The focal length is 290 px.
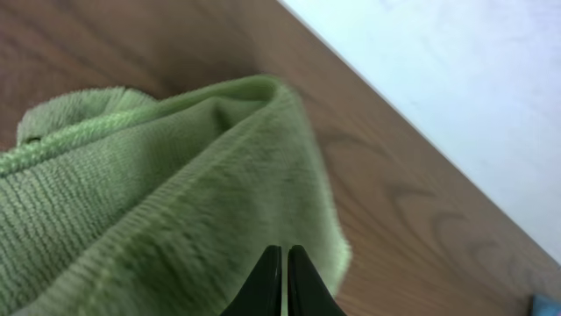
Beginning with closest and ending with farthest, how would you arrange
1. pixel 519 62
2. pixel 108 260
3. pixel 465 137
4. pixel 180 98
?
pixel 108 260
pixel 180 98
pixel 519 62
pixel 465 137

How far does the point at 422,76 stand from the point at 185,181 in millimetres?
291

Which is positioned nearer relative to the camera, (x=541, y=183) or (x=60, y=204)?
(x=60, y=204)

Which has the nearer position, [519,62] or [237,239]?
[237,239]

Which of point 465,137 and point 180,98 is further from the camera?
point 465,137

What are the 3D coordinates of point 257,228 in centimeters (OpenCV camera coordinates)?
(-1.3, 3.6, 14.6)

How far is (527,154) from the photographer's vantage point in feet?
1.271

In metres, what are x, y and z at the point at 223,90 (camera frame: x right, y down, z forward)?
(-0.040, -0.046, 0.195)

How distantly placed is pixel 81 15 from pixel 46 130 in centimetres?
7.5

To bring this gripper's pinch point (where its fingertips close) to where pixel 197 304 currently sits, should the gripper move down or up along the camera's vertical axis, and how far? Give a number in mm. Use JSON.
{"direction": "down", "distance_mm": 30}

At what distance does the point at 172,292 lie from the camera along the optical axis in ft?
0.391

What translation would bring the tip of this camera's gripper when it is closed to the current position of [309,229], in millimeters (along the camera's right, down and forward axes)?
(16, 7, 68)

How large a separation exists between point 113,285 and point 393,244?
0.263 meters

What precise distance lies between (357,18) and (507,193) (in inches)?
16.01

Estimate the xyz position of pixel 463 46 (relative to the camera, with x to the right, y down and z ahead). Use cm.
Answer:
(17.9, -11.2, 28.0)

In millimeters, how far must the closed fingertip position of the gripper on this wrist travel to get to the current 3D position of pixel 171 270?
55

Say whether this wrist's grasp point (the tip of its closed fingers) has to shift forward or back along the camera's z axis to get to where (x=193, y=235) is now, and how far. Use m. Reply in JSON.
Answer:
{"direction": "forward", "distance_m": 0.033}

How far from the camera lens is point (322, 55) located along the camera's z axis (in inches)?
11.09

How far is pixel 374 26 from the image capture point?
0.278m

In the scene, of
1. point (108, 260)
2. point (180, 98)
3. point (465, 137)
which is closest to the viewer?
point (108, 260)

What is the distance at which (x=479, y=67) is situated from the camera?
296 mm

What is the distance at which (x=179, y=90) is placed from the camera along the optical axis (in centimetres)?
19.0

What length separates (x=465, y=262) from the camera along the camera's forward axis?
38.4cm

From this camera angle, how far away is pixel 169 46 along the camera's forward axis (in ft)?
0.626

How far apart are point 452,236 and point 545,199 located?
23.3cm

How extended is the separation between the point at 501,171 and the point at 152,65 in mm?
489

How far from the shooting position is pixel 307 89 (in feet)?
0.855
